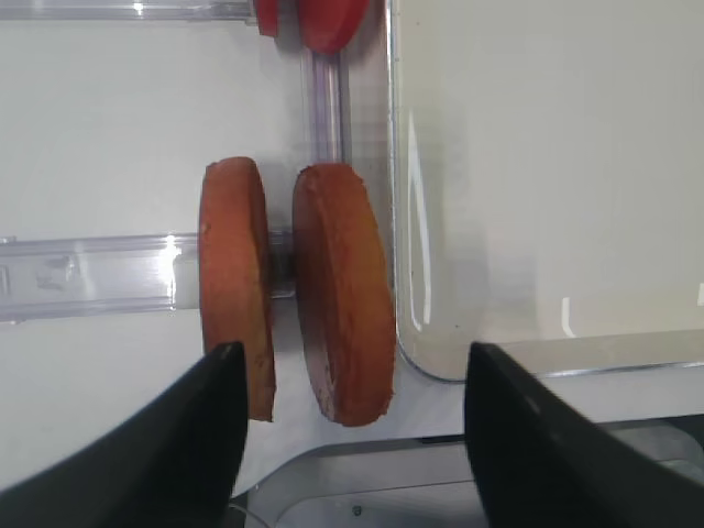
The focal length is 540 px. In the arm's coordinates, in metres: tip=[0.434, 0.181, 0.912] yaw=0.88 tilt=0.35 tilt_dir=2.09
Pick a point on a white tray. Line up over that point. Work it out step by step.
White tray: pixel (528, 166)
Where the gripper would land: (341, 334)
Offset right in the image ≈ 0.103 m
Offset up in the image ≈ 0.056 m
Image right, in the arm's axes = (cos(yaw), sin(yaw)) = (cos(0.88), sin(0.88)) = (0.637, 0.771)
Image up, in the arm's axes = (-sin(yaw), cos(yaw)) = (-0.771, 0.637)
Move = offset right × image right + offset up × image up = 0.103 × (0.637, 0.771) + 0.056 × (-0.771, 0.637) = (0.022, 0.115) m
Target = tip + move = (0.434, 0.181) + (0.022, 0.115) = (0.456, 0.296) m
Length of the move = √(0.022² + 0.115²) = 0.117 m
Lined up to begin with (within 0.02 m)? 0.117 ≥ 0.02, so no
